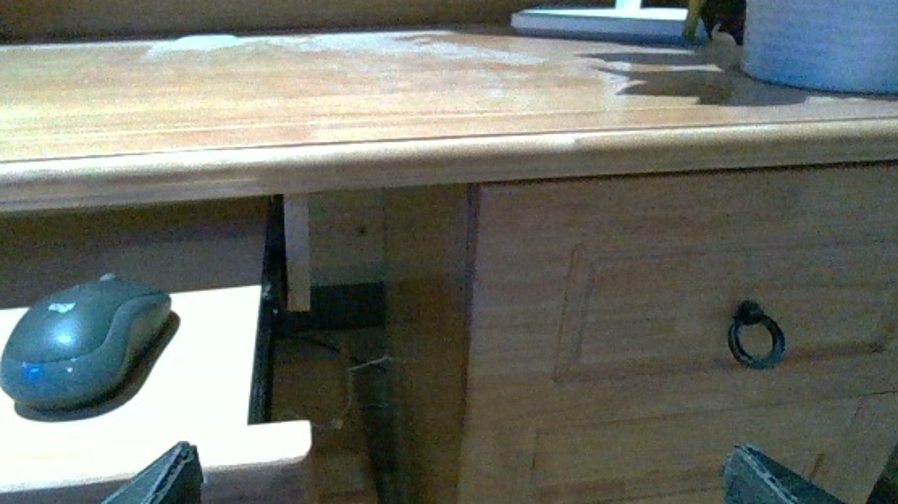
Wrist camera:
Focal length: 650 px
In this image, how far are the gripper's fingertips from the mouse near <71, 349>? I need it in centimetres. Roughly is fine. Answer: 22
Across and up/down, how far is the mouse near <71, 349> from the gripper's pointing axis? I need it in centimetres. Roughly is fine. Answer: left by 15, down by 7
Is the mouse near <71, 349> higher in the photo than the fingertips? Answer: yes
